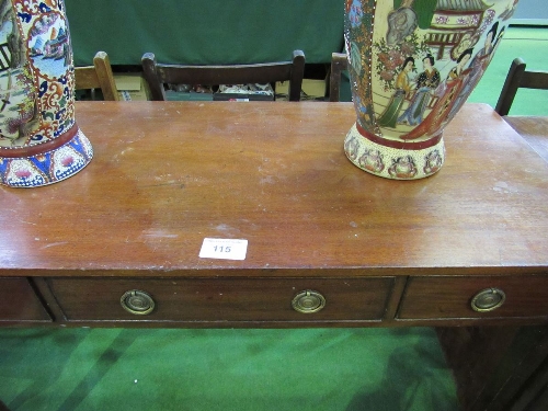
**I need to know: is the brass ring handle at <137, 303> over 600mm from the camera?**
yes

**What depth would a depth sensor at the camera report for the drawer at <221, 300>?**
895mm

**Estimate how far the paper auction label at <224, 249> lies from the brass ring handle at <137, 303> in the physical scene.**
165mm

**distance camera the vase base at <392, 158>**
985mm

**Give the depth of the surface at <65, 315> relative to the camera.**
922mm

**How far off is the paper auction label from whoever took this picture?**
855mm

**Is it the surface at <399, 23> or the surface at <276, 197> that's farther from the camera?**
the surface at <276, 197>

**What's the distance to the surface at <10, 301> from the camera position?**
895mm

